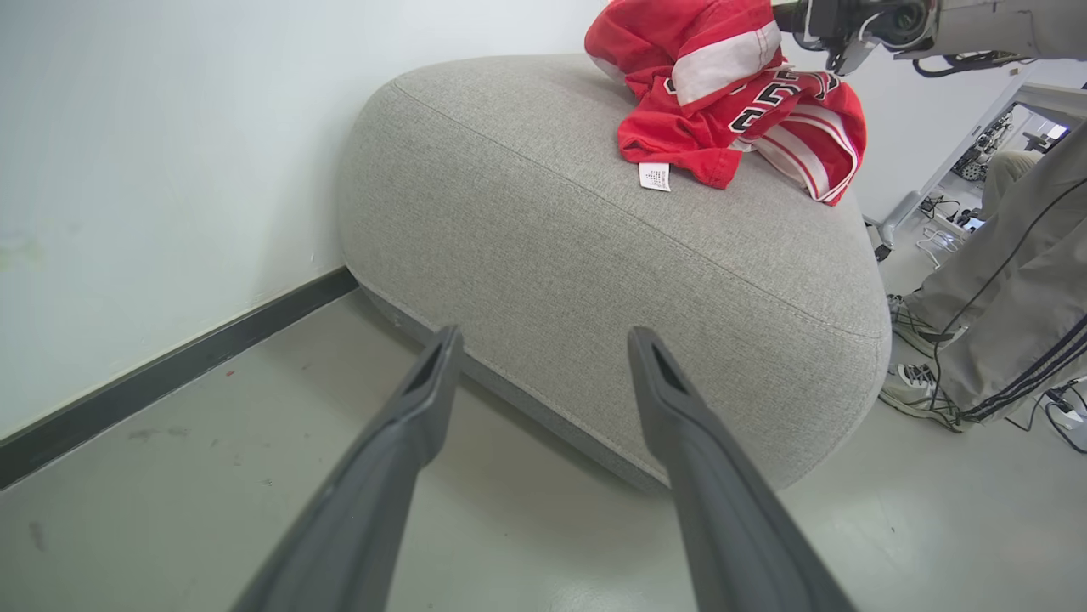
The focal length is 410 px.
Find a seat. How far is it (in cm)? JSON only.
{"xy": [551, 238], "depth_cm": 33.7}
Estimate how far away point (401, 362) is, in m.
0.524
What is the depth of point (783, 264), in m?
0.319
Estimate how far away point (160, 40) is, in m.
0.260
